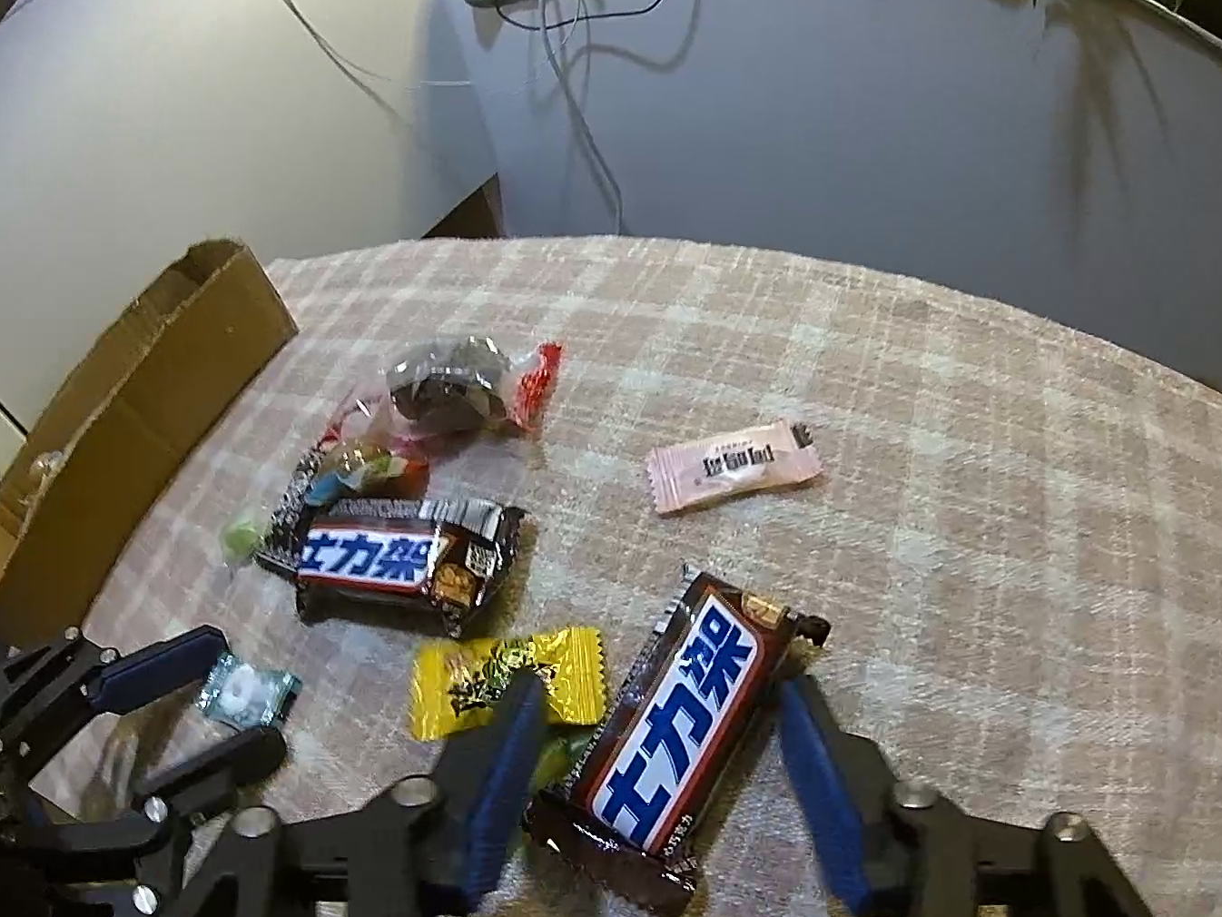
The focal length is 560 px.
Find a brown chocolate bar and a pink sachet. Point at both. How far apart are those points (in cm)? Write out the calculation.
Brown chocolate bar: pixel (679, 743), depth: about 10.8 cm
Pink sachet: pixel (734, 465), depth: about 15.7 cm
Offset across the image: about 6.5 cm
Depth offset = 15.7 - 10.8 = 4.9 cm
Straight-line distance = sqrt(offset across the image^2 + depth offset^2) = sqrt(6.5^2 + 4.9^2) = 8.1 cm
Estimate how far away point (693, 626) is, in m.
0.118
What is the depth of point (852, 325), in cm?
18.7
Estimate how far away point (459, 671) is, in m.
0.132
